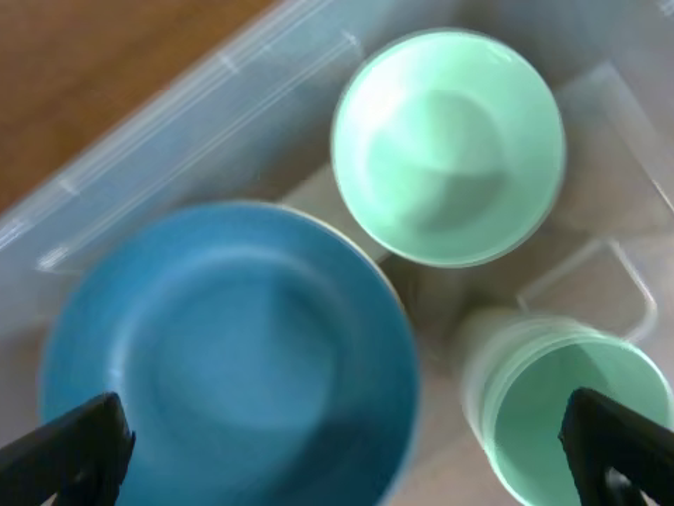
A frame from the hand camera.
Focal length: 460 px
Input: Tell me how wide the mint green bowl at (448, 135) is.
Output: 12.1 cm
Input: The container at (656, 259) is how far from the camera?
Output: 30.7 cm
